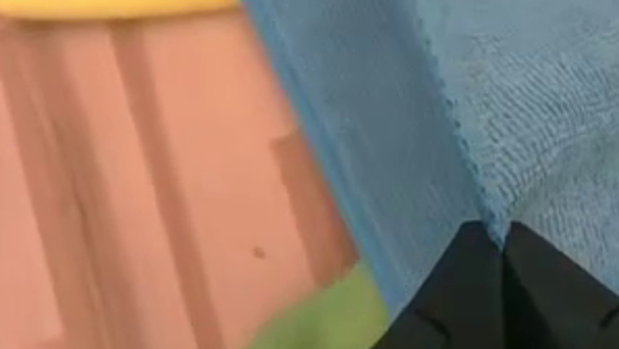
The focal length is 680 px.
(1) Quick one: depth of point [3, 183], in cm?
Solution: ~25.4 cm
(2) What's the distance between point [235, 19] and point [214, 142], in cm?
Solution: ~4.2 cm
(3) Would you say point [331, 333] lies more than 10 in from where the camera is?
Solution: No
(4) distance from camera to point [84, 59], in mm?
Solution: ~249 mm
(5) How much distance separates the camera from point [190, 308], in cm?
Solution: ~23.0 cm
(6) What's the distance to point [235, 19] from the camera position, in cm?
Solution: ~23.4 cm
